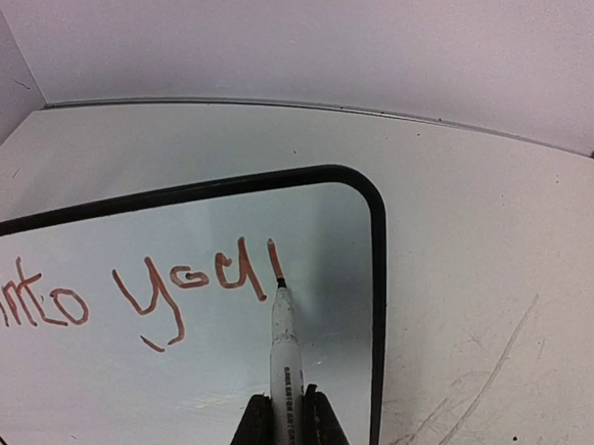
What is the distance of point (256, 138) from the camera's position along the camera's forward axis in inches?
18.23

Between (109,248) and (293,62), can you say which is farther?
(293,62)

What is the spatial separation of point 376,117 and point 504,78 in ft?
0.647

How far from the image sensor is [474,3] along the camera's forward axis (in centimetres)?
33.8

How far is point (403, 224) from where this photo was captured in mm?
361

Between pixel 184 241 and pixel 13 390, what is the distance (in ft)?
0.569

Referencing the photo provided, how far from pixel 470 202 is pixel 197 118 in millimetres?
401

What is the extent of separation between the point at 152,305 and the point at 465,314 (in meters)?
0.271

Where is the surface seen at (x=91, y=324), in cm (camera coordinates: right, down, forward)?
(-9.6, 4.8, 14.0)

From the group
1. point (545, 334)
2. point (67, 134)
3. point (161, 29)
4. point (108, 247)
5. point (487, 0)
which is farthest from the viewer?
point (67, 134)

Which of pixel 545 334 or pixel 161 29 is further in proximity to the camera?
pixel 161 29

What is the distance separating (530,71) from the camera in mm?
379

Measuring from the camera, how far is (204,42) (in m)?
0.487

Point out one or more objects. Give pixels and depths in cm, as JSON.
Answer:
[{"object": "white marker", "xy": [284, 364], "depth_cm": 9.9}, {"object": "writing", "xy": [186, 282], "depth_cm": 13.5}]

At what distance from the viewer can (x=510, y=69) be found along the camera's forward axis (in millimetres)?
389

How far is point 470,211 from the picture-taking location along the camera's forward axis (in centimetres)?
36.7

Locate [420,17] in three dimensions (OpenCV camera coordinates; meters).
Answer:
(0.159, -0.261, 0.379)

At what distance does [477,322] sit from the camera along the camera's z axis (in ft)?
0.937
